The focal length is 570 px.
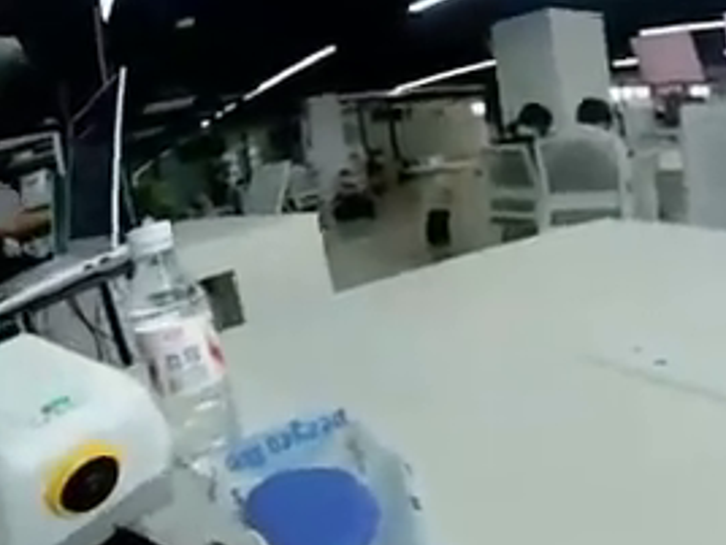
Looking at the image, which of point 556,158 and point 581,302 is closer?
point 581,302

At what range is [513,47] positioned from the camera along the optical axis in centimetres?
492.4

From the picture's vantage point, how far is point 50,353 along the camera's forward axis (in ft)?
0.504

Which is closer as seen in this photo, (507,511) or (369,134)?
(507,511)

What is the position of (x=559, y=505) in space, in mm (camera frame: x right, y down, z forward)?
(106, 124, 279)

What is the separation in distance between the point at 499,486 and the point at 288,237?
189.3cm

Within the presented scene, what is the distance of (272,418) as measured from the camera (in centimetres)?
46.8

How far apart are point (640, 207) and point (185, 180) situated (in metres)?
4.049

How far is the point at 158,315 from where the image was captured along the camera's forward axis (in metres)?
0.371

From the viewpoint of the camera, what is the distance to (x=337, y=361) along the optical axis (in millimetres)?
568

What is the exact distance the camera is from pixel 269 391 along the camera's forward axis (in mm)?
527

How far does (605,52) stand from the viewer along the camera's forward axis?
15.733ft

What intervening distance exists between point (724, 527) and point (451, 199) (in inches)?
183.67

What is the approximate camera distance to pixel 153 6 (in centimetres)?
424.3

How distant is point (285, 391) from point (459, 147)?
4.819m

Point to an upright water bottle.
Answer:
(177, 342)

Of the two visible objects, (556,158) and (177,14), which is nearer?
(556,158)

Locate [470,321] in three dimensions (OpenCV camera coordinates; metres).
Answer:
(0.116, 0.052, 0.616)
